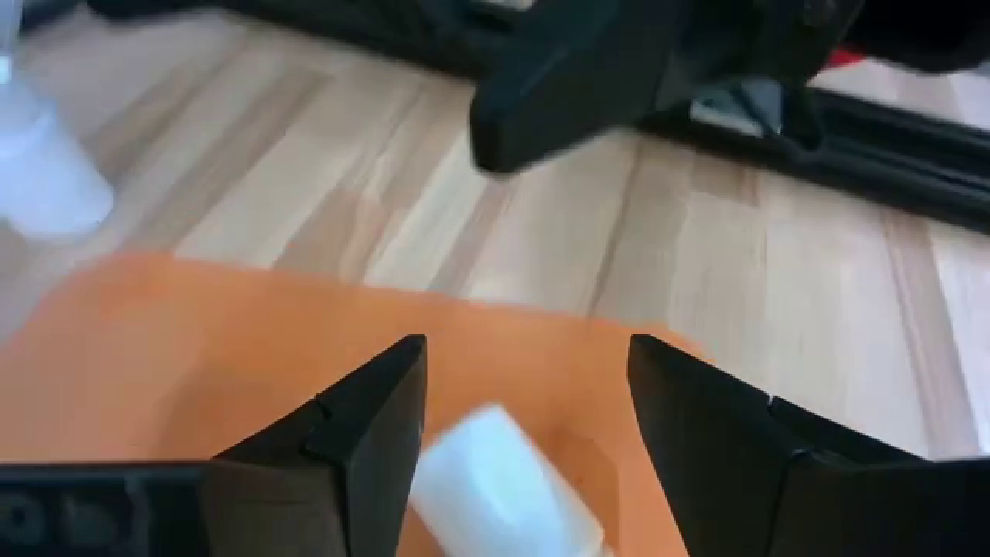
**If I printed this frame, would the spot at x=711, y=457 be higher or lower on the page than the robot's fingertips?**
lower

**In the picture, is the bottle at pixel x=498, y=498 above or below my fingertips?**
below

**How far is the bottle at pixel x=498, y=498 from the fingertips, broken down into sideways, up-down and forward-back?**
0.3 inches to the left; 2.0 inches down; 0.5 inches forward

